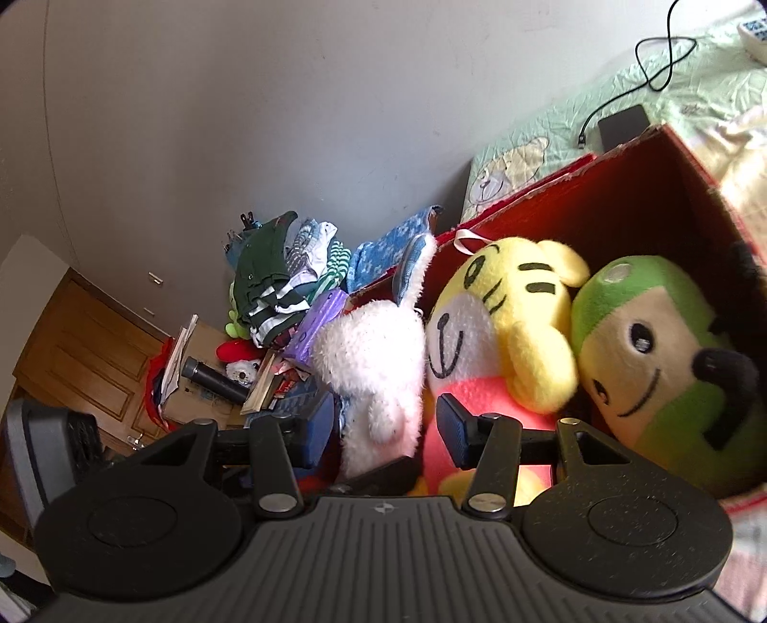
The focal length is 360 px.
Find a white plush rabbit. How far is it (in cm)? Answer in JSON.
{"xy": [368, 353], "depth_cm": 19.6}
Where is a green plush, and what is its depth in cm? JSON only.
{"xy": [672, 390], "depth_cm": 9.9}
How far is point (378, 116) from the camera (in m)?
0.611
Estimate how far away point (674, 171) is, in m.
0.148
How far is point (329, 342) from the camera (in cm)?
20.4
